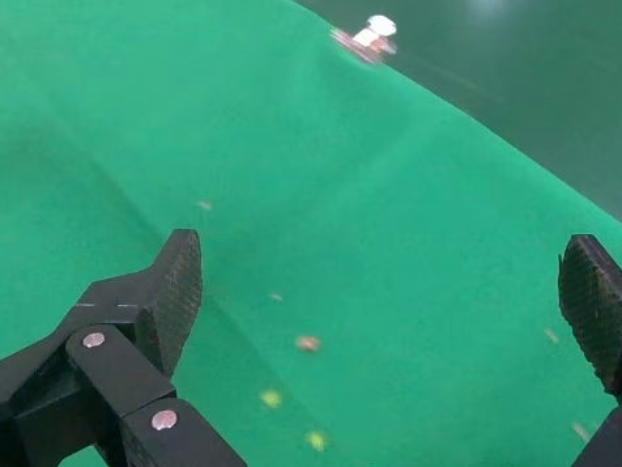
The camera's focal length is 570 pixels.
Question: what depth is point (225, 164) at
Use millimeters.
Answer: about 652 mm

Question: the depth at point (599, 56), in millimeters?
Answer: about 578 mm

Question: Need depth of point (128, 158) from the camera. Use millimeters.
Answer: about 697 mm

Question: Can you tell if point (75, 230) is closer to the camera than point (237, 387)?
Answer: no

Question: What depth would a depth sensor at the camera report for point (82, 229), in millimeters?
Answer: about 669 mm

Question: What is the distance between the camera and point (360, 138), in millimeters?
Answer: about 616 mm

